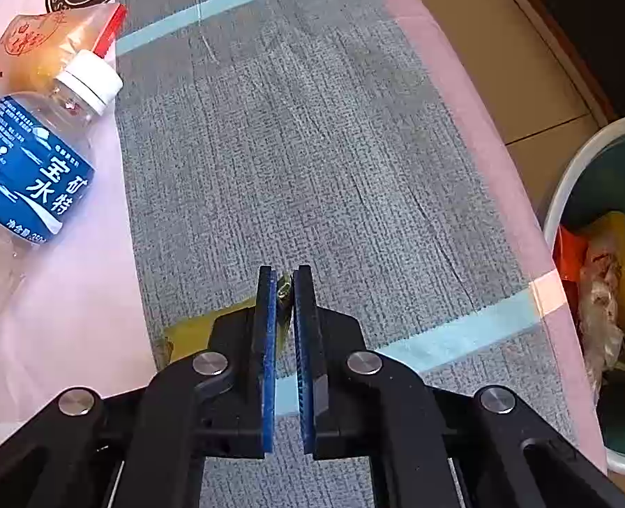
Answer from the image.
- Measure the surface at (107, 6) to the surface at (280, 195), straight line. Answer in a sentence.
- Taking depth into account, the surface at (107, 6) and the surface at (280, 195) are 168 mm apart.
- What is the distance between the camera and the surface at (107, 6)? Answer in a sentence.
- The estimated depth of the surface at (107, 6) from the camera is 208 mm.
- How far back from the lens is the surface at (517, 192)? Answer in a sentence.
- The camera is separated from the surface at (517, 192) by 167 mm.
- what is distance of the surface at (300, 482) to the camera
Answer in a sentence.
- Judging by eye, the surface at (300, 482) is 154 mm from the camera.
